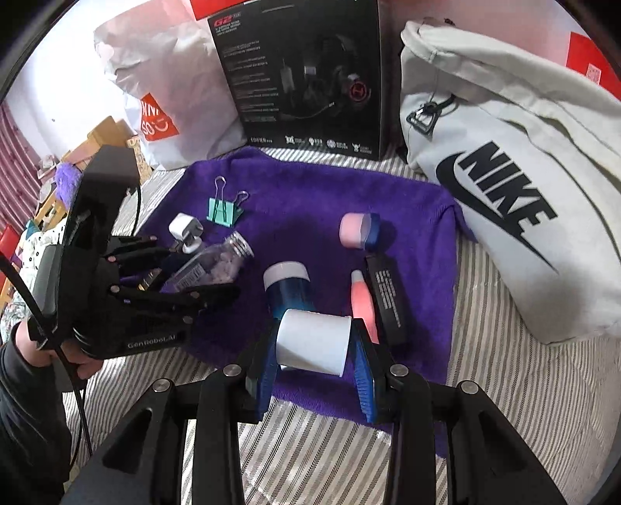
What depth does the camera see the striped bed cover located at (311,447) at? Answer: 13.9 cm.
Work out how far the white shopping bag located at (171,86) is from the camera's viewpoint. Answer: 20.2 cm.
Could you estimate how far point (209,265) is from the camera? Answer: 19.2 cm.
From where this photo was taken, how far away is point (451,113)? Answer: 16.9 cm.
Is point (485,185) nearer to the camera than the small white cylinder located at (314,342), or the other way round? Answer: The small white cylinder located at (314,342).
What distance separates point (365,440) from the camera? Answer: 13.7 cm.
